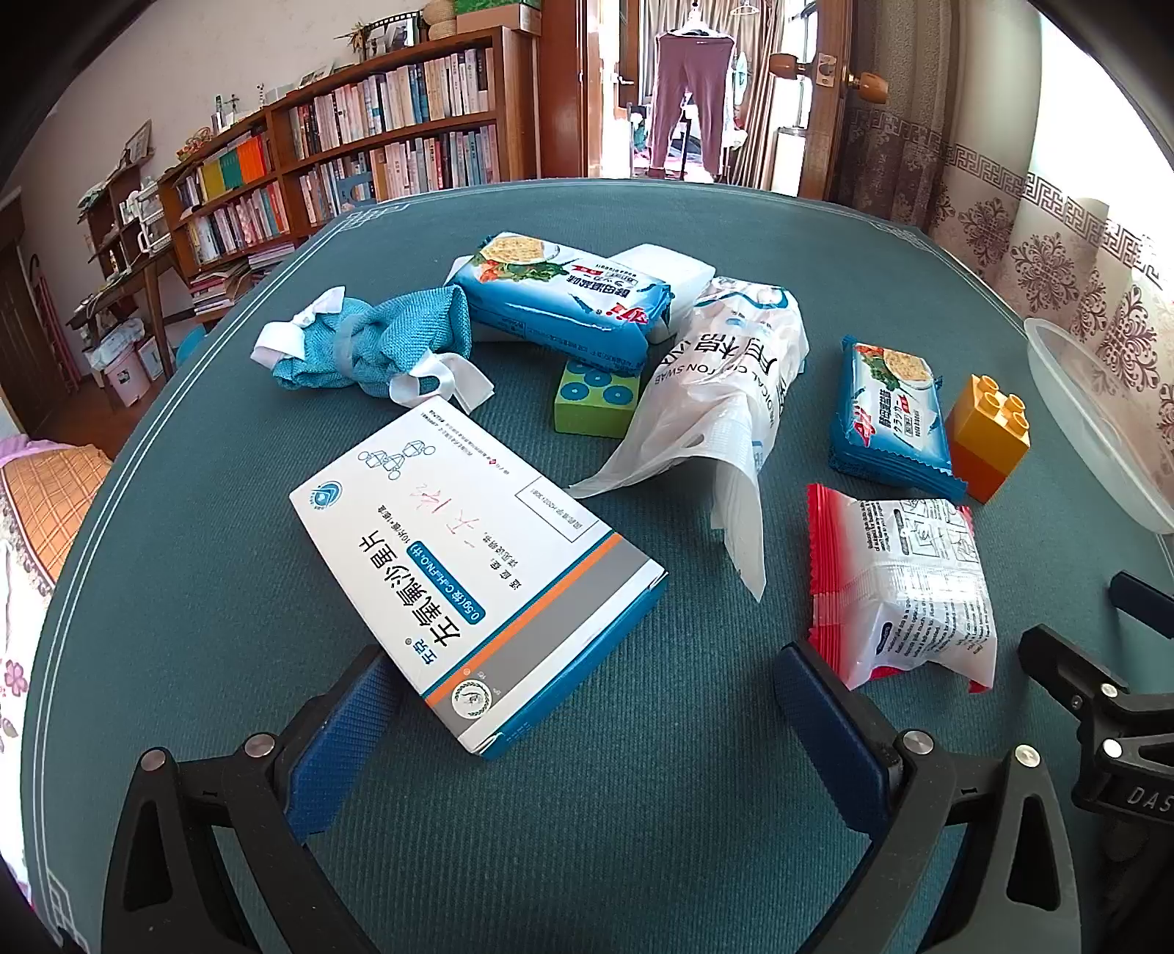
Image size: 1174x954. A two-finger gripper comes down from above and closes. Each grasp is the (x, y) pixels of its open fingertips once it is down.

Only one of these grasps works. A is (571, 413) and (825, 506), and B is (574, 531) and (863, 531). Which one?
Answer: A

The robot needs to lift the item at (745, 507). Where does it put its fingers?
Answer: [[572, 433], [819, 432]]

